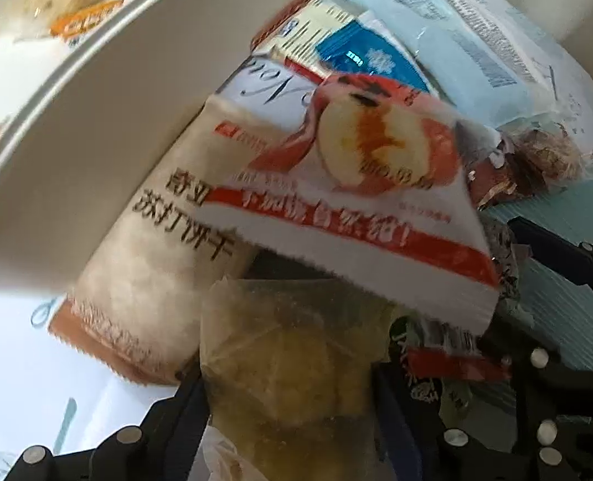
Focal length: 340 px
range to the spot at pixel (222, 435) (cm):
9.2
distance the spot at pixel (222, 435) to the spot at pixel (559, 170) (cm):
21.7
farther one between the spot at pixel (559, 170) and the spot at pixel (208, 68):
spot at pixel (559, 170)
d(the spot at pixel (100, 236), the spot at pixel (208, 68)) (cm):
8.3
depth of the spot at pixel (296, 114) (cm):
16.3
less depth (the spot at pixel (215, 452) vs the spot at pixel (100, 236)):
spot at pixel (215, 452)
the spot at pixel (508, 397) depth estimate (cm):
14.0
